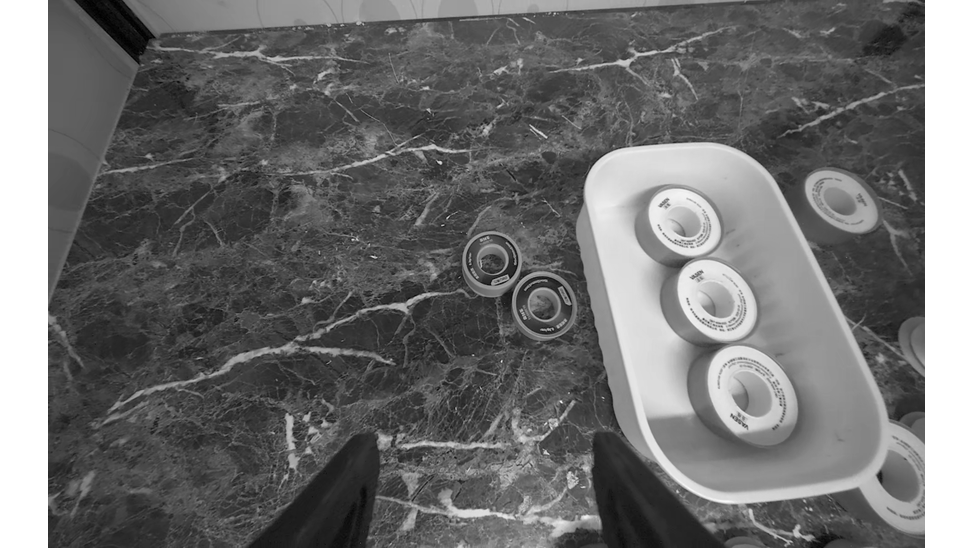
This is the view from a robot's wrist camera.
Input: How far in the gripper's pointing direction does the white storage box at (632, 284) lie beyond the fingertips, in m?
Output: 0.190
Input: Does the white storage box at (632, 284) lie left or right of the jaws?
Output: right
